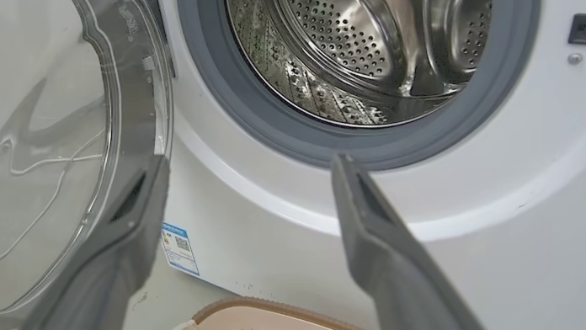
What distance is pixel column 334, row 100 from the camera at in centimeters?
78.4 cm.
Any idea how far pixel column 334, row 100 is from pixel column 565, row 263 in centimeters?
Looks like 46.5 cm.
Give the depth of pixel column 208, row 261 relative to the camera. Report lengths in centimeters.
Somewhere near 67.0 cm.
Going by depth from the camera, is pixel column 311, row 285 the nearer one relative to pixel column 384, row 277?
No.
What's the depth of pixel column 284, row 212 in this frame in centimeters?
It's about 53.4 cm away.
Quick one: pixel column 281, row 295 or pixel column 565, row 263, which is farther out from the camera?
Pixel column 281, row 295, by depth.
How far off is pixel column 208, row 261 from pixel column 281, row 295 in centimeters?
I'd say 13.1 cm.
